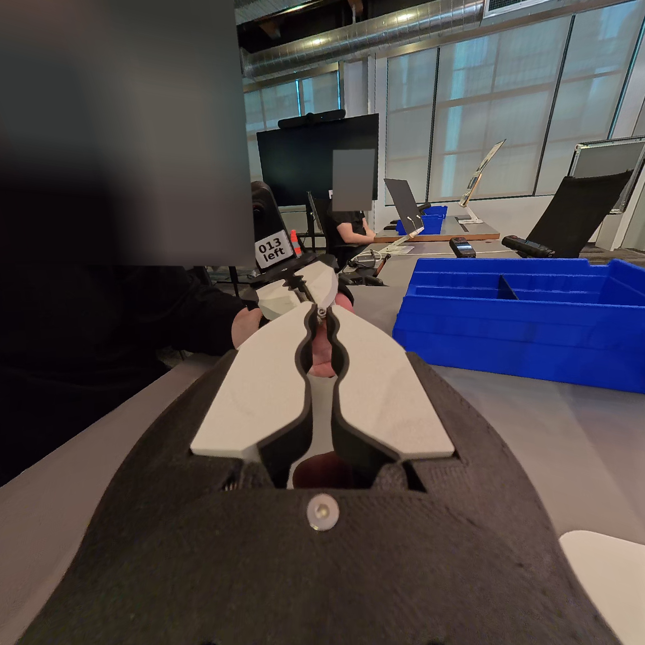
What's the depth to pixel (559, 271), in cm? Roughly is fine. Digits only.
43
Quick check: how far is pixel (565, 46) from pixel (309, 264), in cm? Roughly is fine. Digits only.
562
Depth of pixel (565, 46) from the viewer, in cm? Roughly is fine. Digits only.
343
